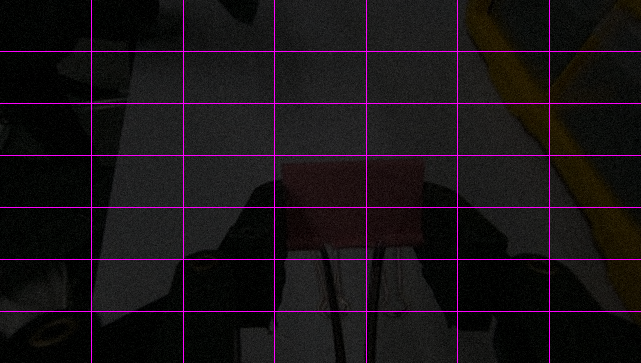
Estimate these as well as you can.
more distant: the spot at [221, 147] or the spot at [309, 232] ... the spot at [221, 147]
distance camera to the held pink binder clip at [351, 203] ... 0.086 meters
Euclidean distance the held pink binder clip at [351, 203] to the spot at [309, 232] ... 0.014 meters
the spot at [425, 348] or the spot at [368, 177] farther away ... the spot at [425, 348]
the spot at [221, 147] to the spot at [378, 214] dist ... 0.220 meters
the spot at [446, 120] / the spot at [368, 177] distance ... 0.231 meters
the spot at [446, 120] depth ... 0.287 meters
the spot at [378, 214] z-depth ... 0.086 meters
